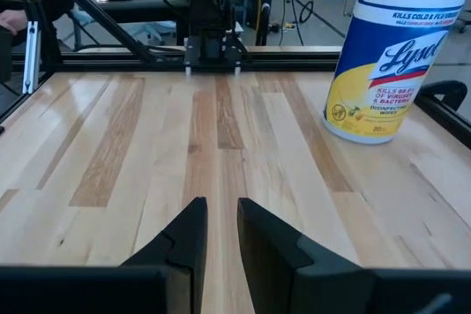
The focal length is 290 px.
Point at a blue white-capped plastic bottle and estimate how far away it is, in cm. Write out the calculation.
Position in the image: (399, 27)
Opposite edges: (345, 39), (424, 79)
Apparent size = sqrt((424 - 345)^2 + (79 - 39)^2) = 89 px
Actual size ≈ 10.8 cm
Distance from the camera = focal length * actual size / apparent size = 290 * 10.8 / 89 = 35.2 cm
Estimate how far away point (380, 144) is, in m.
0.42
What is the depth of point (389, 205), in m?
0.33
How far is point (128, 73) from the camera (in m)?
0.64
